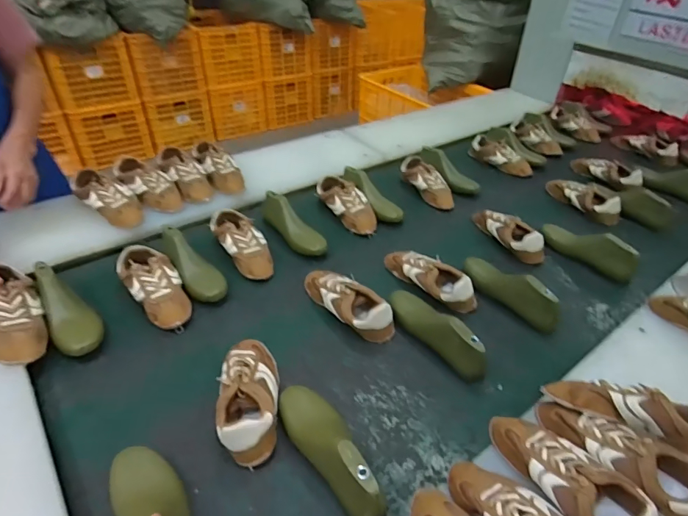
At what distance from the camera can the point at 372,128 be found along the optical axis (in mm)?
1604

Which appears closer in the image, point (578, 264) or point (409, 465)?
point (409, 465)

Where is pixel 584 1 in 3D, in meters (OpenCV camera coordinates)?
(0.943, -0.999, 1.660)

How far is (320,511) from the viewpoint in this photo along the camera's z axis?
23.77 inches

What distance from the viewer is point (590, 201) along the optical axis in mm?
1228

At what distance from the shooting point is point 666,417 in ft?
1.90

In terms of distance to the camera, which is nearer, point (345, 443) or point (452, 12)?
point (345, 443)

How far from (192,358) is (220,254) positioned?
280 mm

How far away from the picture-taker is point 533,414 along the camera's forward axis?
2.196 feet

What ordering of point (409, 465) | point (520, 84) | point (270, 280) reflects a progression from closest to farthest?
point (409, 465)
point (270, 280)
point (520, 84)

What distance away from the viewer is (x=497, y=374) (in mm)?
792

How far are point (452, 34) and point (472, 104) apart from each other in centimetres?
52.8

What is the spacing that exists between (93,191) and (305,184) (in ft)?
1.68

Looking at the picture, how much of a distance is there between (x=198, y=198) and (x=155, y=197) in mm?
101

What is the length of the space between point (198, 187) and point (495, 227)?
2.539 feet

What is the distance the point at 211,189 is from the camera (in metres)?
1.19

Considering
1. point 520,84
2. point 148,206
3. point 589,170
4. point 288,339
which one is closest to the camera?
point 288,339

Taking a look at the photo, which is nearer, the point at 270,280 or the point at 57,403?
the point at 57,403

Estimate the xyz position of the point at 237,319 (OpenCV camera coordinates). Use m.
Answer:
(-0.210, 0.124, 0.906)

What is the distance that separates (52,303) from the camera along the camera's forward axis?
33.93 inches

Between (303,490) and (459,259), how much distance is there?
0.65 m

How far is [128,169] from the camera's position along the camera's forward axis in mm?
1204

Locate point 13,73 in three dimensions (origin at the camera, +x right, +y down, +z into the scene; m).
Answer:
(-0.751, -0.421, 1.084)
